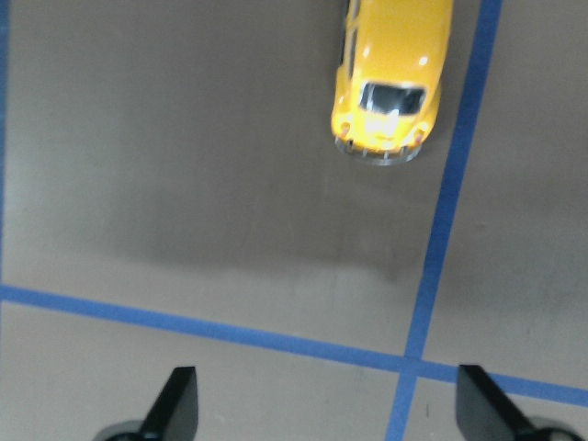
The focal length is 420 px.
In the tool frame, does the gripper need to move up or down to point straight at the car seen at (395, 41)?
Shift up.

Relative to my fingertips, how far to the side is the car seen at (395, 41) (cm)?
2.8 centimeters to the right, approximately.

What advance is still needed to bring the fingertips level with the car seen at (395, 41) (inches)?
Around 1.0 inches to go.

